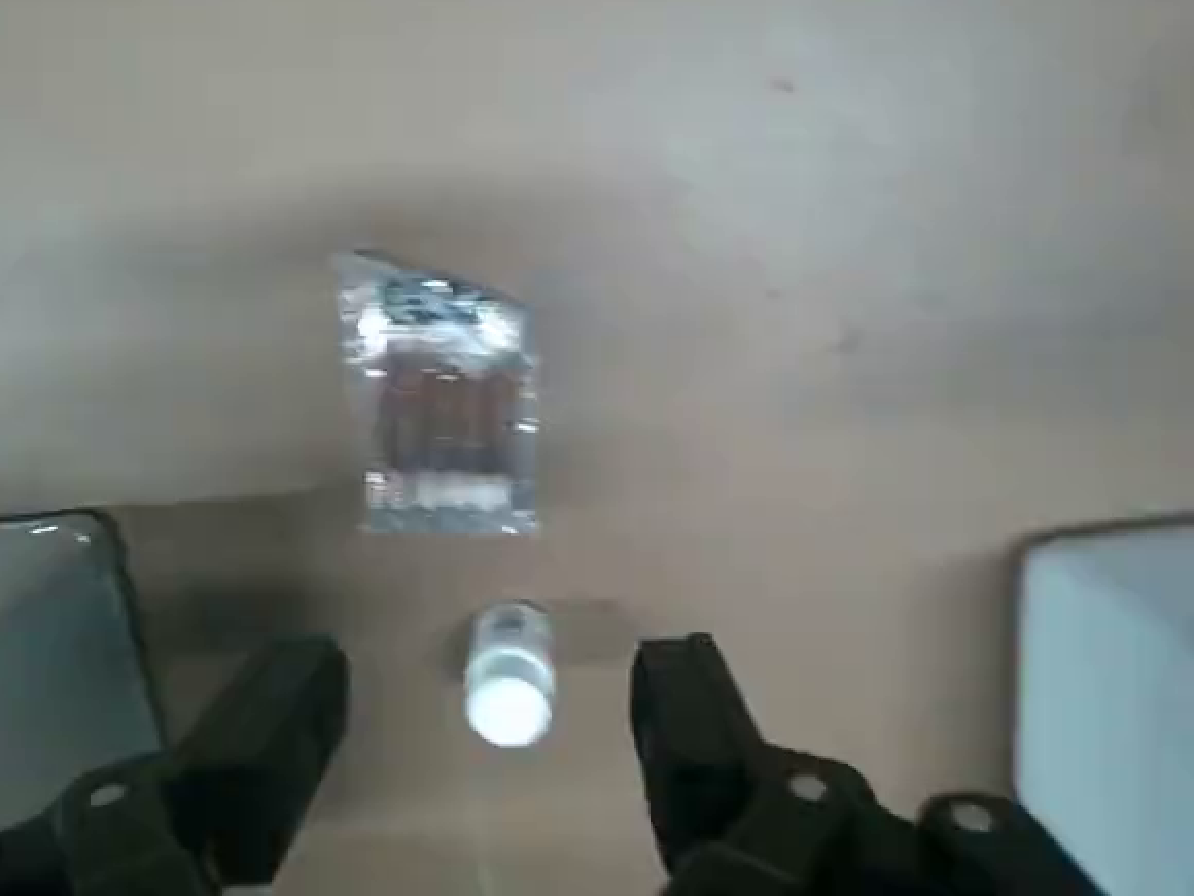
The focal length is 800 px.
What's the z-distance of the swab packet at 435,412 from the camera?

The swab packet at 435,412 sits about 32.9 cm away.

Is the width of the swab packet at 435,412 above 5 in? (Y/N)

N

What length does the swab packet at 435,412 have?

It comes to about 11.0 cm.

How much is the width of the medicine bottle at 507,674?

Approximately 3.6 cm.

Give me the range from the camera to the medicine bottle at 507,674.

Roughly 29.9 cm from the viewpoint.

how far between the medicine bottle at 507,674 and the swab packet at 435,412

They're about 10.7 cm apart.

